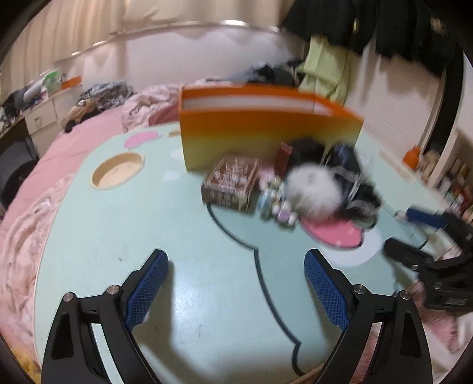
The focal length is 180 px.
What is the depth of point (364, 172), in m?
0.183
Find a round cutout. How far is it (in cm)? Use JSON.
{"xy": [117, 174], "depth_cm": 18.4}
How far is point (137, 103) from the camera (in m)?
0.535
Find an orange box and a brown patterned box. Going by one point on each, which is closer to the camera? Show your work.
Orange box: at (266, 136), depth ~ 17.5 cm
Brown patterned box: at (231, 183), depth ~ 14.1 cm
Compare the depths: 14.1 < 17.5
Answer: brown patterned box
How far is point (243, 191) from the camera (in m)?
0.136
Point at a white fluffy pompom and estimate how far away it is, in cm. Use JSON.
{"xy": [313, 192], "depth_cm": 13.2}
